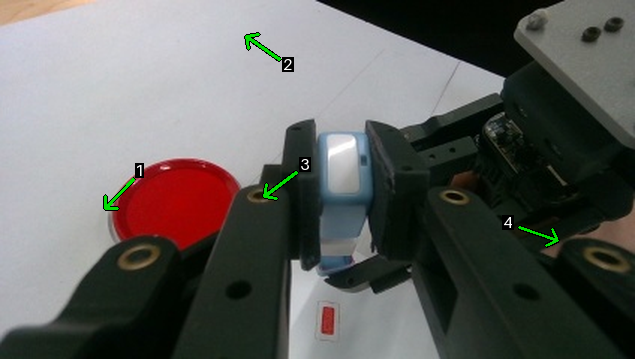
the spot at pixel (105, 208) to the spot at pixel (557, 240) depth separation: 7.6 cm
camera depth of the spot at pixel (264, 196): 8.0 cm
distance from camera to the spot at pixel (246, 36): 37.4 cm
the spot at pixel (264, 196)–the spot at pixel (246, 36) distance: 34.6 cm
